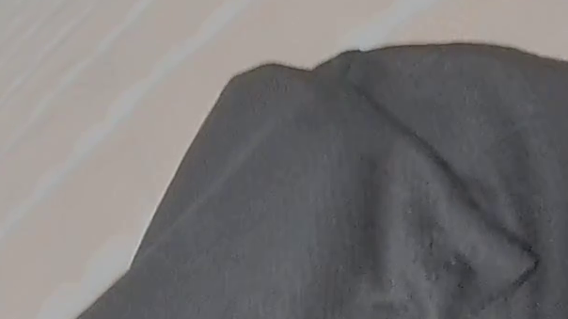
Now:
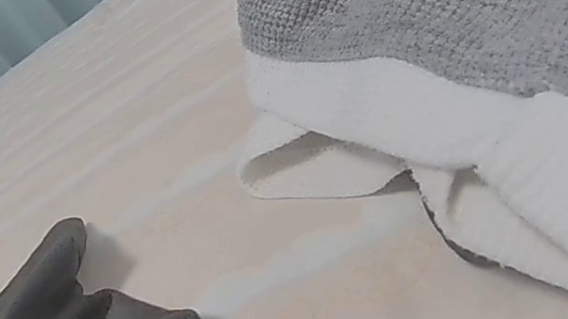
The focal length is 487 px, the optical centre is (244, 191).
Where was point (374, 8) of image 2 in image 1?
out of view
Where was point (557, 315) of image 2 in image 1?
out of view
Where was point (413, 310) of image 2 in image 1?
out of view
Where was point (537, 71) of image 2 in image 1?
out of view
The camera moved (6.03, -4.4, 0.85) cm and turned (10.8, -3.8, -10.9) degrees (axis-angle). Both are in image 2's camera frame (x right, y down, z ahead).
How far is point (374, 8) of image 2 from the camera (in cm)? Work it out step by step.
Same point in image 1: out of view, so can't triangulate
Estimated depth ≈ 13.9 cm
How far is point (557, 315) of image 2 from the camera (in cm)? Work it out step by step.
Same point in image 1: out of view, so can't triangulate
Estimated depth ≈ 9.1 cm
